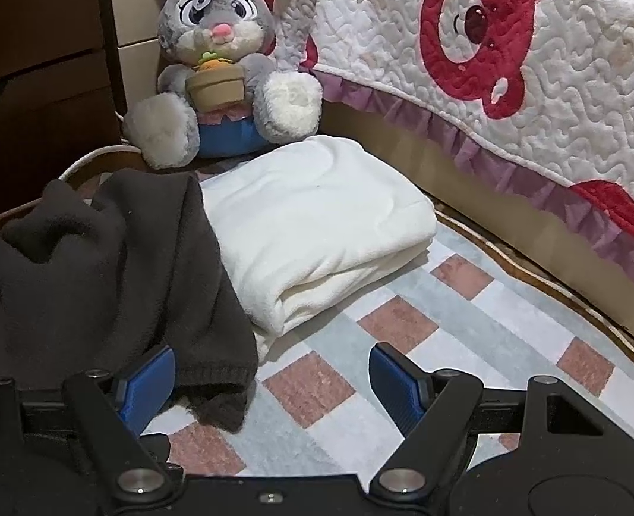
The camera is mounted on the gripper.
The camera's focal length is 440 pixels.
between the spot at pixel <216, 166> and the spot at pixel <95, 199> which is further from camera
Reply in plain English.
The spot at pixel <216, 166> is deeper.
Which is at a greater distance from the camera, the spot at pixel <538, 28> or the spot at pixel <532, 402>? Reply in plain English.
I'd go with the spot at pixel <538, 28>.
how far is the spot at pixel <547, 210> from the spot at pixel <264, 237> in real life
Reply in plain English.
Around 0.378 m, point to point.
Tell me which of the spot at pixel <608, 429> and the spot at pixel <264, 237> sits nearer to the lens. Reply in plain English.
the spot at pixel <608, 429>
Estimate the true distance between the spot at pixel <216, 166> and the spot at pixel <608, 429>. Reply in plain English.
~0.743 m
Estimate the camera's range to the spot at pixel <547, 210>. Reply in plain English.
0.540 m from the camera.
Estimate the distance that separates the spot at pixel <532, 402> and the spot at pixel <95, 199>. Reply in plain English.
I get 0.483 m.
